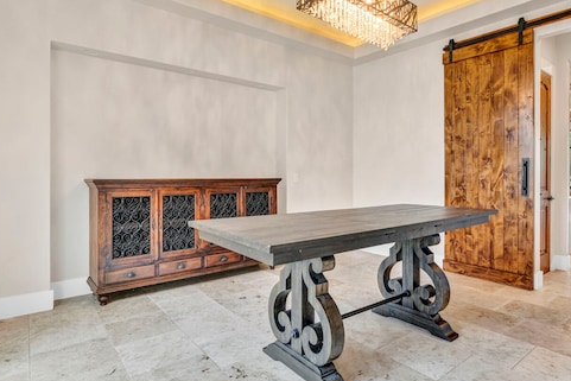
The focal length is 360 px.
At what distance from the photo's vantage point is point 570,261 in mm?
4374

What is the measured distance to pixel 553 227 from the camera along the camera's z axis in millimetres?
4302

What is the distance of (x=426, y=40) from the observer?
4406 millimetres

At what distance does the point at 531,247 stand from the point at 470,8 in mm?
2613

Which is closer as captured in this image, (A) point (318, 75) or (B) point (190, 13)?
(B) point (190, 13)

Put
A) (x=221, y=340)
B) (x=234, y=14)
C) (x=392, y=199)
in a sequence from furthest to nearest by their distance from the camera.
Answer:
(x=392, y=199)
(x=234, y=14)
(x=221, y=340)

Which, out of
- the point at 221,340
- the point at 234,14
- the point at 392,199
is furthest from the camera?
the point at 392,199

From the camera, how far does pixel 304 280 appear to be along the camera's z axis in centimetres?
207

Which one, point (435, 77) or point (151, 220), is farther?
point (435, 77)

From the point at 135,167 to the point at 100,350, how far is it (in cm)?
192

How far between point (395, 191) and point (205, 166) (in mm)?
2599

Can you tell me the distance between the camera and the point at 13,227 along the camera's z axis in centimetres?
311

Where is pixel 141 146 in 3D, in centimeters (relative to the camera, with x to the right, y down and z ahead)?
(-150, -47, 389)

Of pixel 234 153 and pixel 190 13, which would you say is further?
pixel 234 153

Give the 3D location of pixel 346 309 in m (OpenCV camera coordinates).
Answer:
(0.53, 1.02, 3.13)

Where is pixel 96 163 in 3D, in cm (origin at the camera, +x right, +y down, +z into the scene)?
(-184, -27, 365)

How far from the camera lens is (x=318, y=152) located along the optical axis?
520cm

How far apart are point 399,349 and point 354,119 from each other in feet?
12.7

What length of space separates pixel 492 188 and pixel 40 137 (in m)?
4.45

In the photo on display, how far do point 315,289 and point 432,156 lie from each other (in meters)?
3.21

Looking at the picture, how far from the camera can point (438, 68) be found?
438cm

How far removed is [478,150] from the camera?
3993mm

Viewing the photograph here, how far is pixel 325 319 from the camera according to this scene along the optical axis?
1952 millimetres
